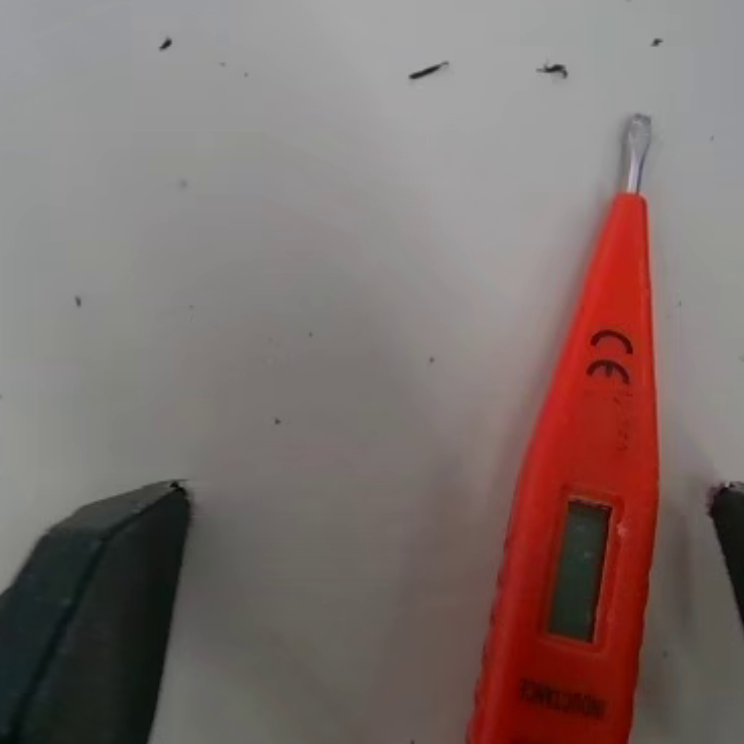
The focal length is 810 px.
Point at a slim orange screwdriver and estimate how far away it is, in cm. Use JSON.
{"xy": [571, 587], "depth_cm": 9.2}
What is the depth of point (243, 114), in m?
0.117
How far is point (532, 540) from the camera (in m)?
0.095
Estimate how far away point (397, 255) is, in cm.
11.0
